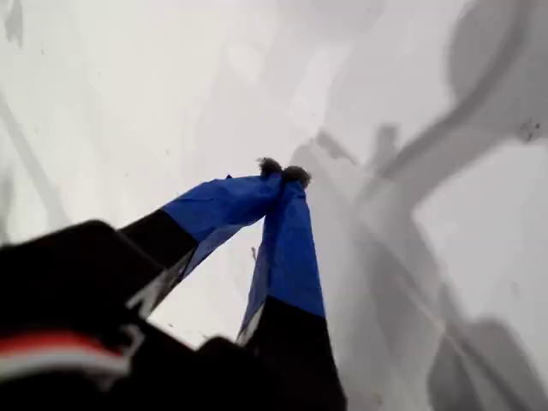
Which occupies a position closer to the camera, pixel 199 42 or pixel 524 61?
pixel 524 61

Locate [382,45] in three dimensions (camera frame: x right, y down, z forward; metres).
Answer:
(0.041, -0.059, 0.156)

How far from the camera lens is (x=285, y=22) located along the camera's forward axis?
18.3 centimetres

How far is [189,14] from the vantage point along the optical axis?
22.4 centimetres

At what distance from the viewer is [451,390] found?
0.154 m

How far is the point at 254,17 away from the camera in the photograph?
0.637 feet

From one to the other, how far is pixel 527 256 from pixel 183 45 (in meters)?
0.190

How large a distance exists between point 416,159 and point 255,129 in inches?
3.12

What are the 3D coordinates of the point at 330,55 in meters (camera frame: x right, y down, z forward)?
(0.024, -0.061, 0.171)

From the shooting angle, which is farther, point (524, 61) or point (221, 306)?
point (221, 306)

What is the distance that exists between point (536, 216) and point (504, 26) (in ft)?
0.197

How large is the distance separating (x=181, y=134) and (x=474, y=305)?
0.169 m

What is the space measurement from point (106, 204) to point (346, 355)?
0.654ft

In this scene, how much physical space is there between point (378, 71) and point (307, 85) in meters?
0.033

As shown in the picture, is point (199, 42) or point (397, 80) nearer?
point (397, 80)

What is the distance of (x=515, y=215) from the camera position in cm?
13.6

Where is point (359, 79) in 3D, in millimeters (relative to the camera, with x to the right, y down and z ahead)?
(34, -49, 163)

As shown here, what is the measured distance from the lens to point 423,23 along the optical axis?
14.6 centimetres

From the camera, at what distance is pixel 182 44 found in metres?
0.230

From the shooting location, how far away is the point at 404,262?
16.1cm

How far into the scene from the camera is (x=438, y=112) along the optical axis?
0.480 ft
